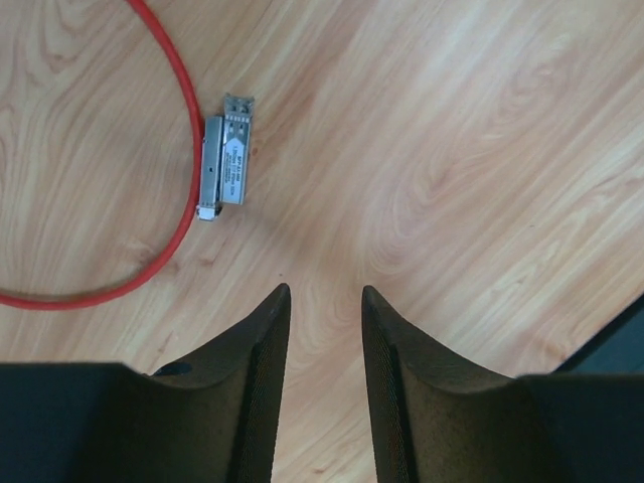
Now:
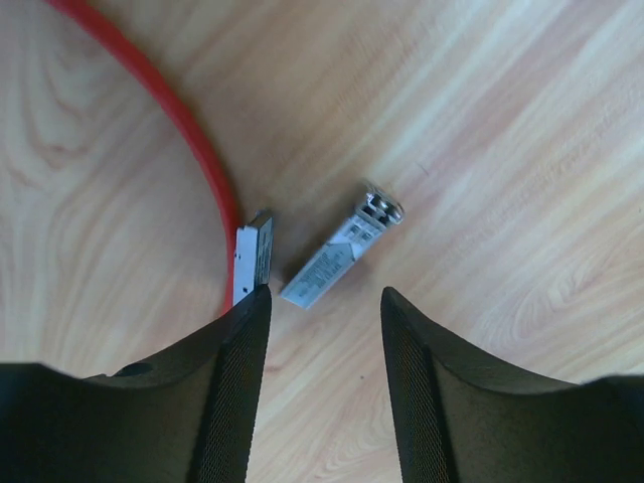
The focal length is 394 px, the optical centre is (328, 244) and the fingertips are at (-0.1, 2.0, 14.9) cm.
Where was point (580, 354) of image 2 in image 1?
[457, 255]
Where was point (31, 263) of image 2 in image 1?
[29, 150]
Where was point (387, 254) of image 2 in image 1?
[284, 148]
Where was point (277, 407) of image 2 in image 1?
[215, 305]
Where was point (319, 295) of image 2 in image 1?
[242, 189]
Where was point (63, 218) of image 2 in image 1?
[56, 111]
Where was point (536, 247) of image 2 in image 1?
[391, 144]
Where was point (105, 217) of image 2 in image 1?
[85, 111]
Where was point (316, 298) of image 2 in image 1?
[242, 192]
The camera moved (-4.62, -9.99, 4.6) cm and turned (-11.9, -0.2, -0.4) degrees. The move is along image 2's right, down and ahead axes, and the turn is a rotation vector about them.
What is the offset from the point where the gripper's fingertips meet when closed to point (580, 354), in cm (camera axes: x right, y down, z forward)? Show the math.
In image 1: (457, 255)
Lens distortion: small
Corrected for the turn = (457, 255) rotated by (11.9, 0.2, 0.4) degrees = (461, 173)
Shift in y = 173 - 354 = -181 px
Pixels from centre = 173 - 244 = -71 px
Depth = (focal length · move down - pixels from centre · move ahead) / shift = (394 · (-9.99) - (-71) · 4.6) / (-181) = (-3936.06 - (-326.6)) / (-181) = -3609.46 / (-181) = 19.9 cm
Right of the camera ≈ 12.9 cm
Down from the camera ≈ 5.6 cm
Offset = (right, down, depth) - fingertips = (12.9, 5.6, 19.9) - (-0.1, 2.0, 14.9) = (13.0, 3.6, 5.0) cm
Between the fingers? no
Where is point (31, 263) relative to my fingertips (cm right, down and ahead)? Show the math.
In image 1: (29, 150)
Lens distortion: small
Corrected for the turn = (29, 150) rotated by (11.9, 0.2, 0.4) degrees = (9, 56)
Shift in y = 56 - 263 = -207 px
Pixels from centre = 56 - 244 = -188 px
Depth = (focal length · move down - pixels from centre · move ahead) / shift = (394 · (-9.99) - (-188) · 4.6) / (-207) = (-3936.06 - (-864.8)) / (-207) = -3071.26 / (-207) = 14.8 cm
Right of the camera ≈ -11.3 cm
Down from the camera ≈ 0.7 cm
Offset = (right, down, depth) - fingertips = (-11.3, 0.7, 14.8) - (-0.1, 2.0, 14.9) = (-11.2, -1.3, -0.1) cm
Between the fingers? no
